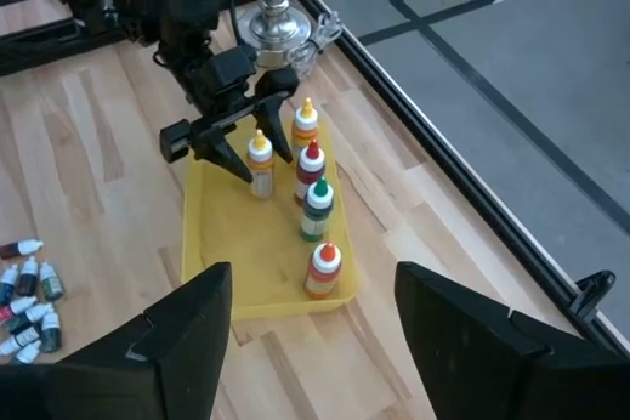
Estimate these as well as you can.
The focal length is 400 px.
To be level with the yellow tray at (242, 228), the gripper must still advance 15 inches.
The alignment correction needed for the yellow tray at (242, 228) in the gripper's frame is 3 inches to the left and 6 inches down.
